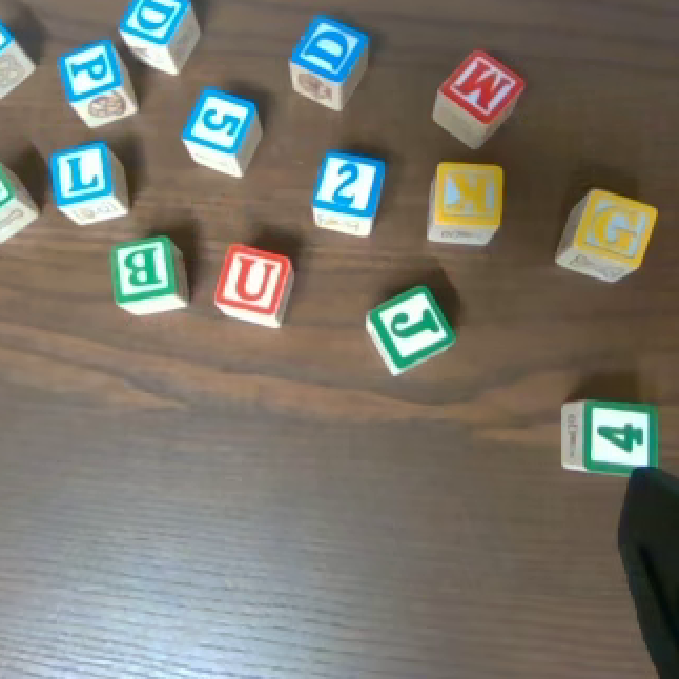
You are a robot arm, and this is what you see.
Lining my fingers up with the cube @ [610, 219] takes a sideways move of 0.160 metres to the right.
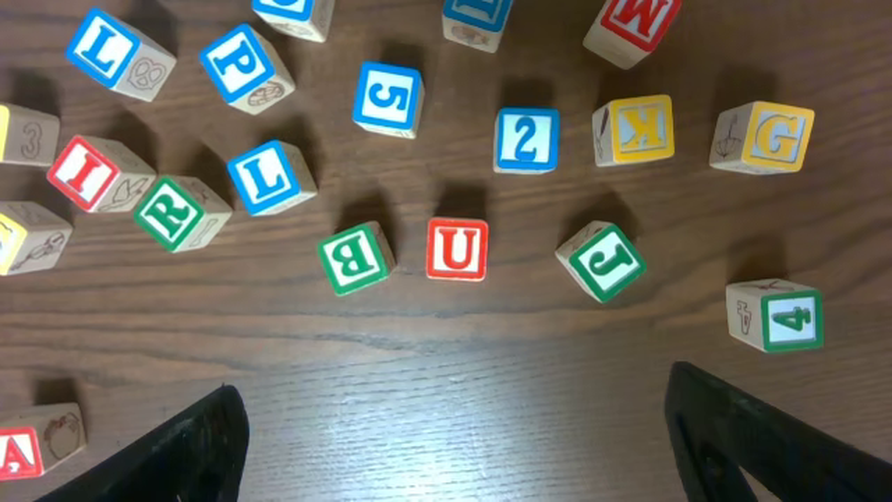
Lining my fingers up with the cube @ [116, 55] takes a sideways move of 0.165 metres to the left.
